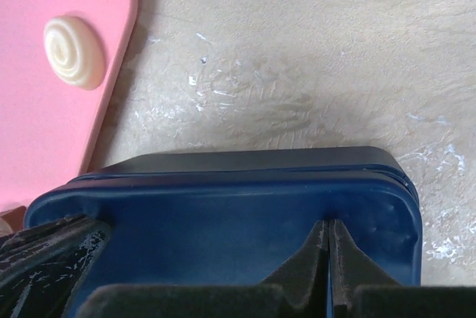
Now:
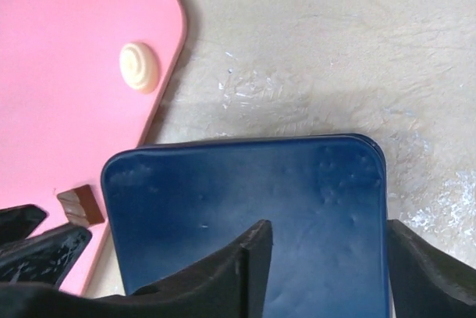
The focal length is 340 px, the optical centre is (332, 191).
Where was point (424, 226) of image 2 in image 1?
[451, 258]
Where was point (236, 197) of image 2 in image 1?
[218, 253]
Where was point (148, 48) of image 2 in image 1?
[86, 25]
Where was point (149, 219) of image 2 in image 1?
[100, 278]
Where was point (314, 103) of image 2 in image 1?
[319, 106]
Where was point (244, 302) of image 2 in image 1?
on the gripper
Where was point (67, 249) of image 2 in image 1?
moved
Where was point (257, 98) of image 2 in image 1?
[241, 97]
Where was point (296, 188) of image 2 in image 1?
[301, 245]
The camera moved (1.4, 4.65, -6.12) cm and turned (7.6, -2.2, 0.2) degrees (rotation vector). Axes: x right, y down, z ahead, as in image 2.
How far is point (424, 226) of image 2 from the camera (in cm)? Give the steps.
Match in image 1: (451, 258)
Lens distortion: small
Corrected for the turn = (451, 258) rotated by (-7.6, 2.2, -0.2) degrees = (471, 307)
Parallax in y = 307 − 226 = 81 px
Pixels from centre = 307 − 191 = 116 px
Depth = (focal length × move down − pixels from centre × move ahead) ÷ parallax = (340 × 4.65 − 116 × (-6.12)) ÷ 81 = (1581 − (-709.92)) ÷ 81 = 2290.92 ÷ 81 = 28.3 cm
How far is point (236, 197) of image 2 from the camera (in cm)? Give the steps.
Match in image 1: (218, 253)
Lens distortion: small
Corrected for the turn = (218, 253) rotated by (-7.6, 2.2, -0.2) degrees = (229, 300)
Parallax in y = 300 − 197 = 103 px
Pixels from centre = 300 − 191 = 109 px
Depth = (focal length × move down − pixels from centre × move ahead) ÷ parallax = (340 × 4.65 − 109 × (-6.12)) ÷ 103 = (1581 − (-667.08)) ÷ 103 = 2248.08 ÷ 103 = 21.8 cm
